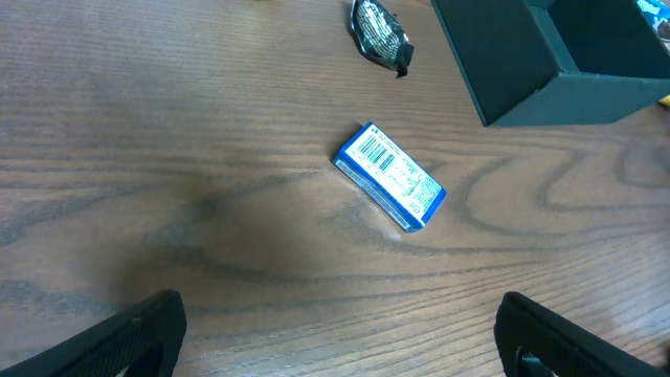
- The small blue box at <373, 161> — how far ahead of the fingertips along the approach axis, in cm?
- Around 14.4 centimeters to go.
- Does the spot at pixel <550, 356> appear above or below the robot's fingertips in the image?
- The spot at pixel <550, 356> appears below the robot's fingertips in the image.
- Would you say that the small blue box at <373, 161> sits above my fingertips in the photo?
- Yes.
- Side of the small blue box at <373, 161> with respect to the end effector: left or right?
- The answer is right.
